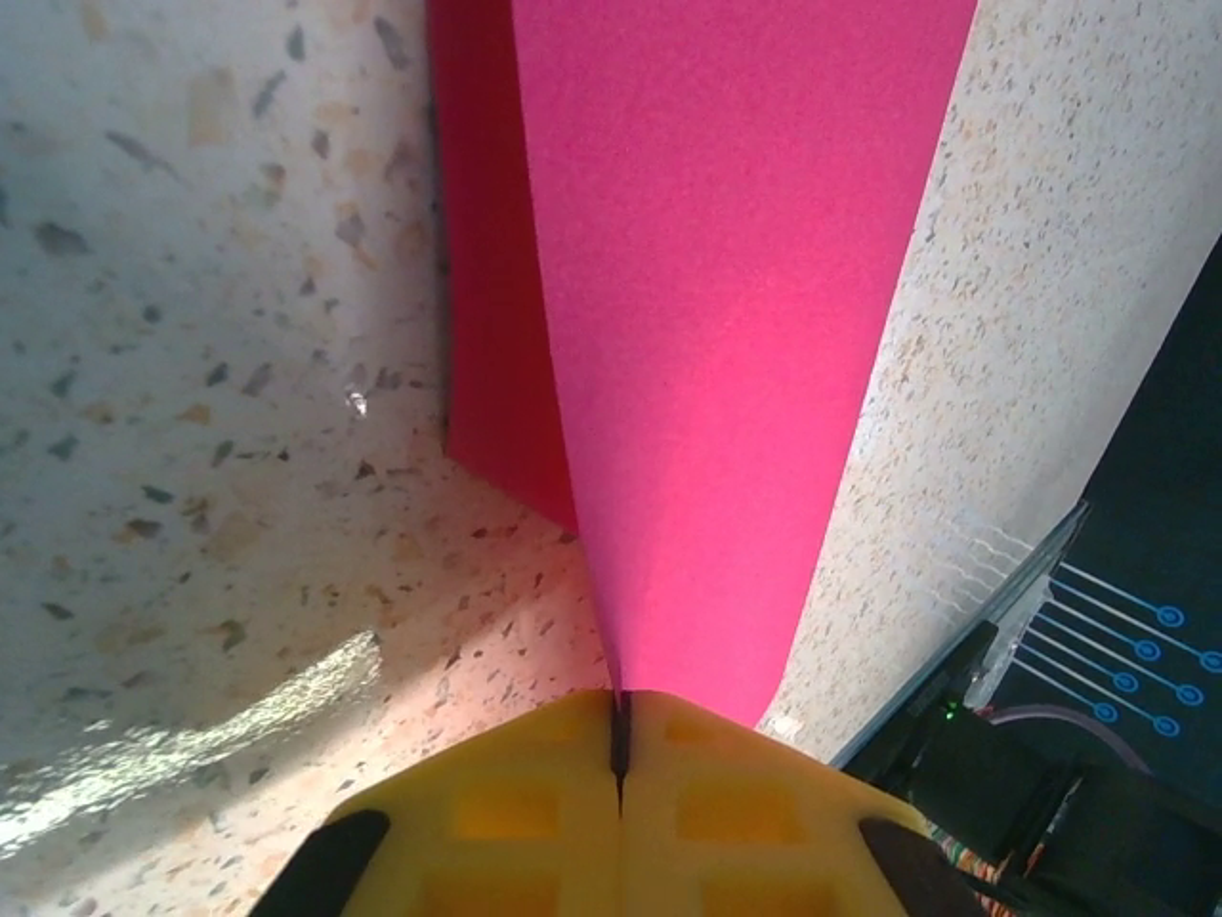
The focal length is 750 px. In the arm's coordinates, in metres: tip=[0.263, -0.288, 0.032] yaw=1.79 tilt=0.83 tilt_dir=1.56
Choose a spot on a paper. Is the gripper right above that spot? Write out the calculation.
Paper: at (728, 151)
Spot straight below the gripper: (509, 634)
Gap right in the image ~ 0.039 m
Gap up in the image ~ 0.059 m
Image right, in the arm's axes = (cos(yaw), sin(yaw)) = (cos(1.79), sin(1.79)) = (-0.217, 0.976)
Image up, in the arm's axes = (-sin(yaw), cos(yaw)) = (-0.976, -0.217)
Move = gap right * image right + gap up * image up = 0.039 * (-0.217, 0.976) + 0.059 * (-0.976, -0.217) = (-0.066, 0.025) m
Target = tip + move = (0.263, -0.288) + (-0.066, 0.025) = (0.197, -0.263) m
Length of the move = sqrt((-0.066)**2 + 0.025**2) = 0.071 m
Lined up (within 0.02 m)? 0.071 >= 0.02, so no
